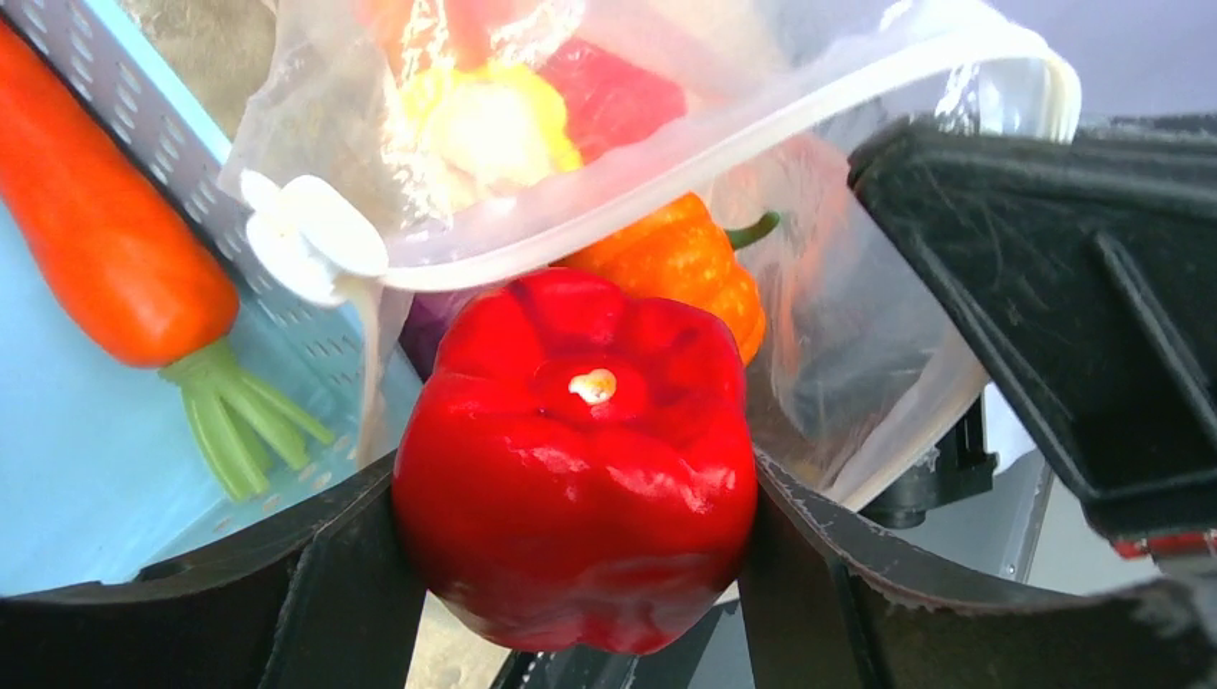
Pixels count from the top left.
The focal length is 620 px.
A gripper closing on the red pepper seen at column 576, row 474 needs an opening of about 6.1 cm.
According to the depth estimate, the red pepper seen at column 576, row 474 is 9.8 cm from the camera.
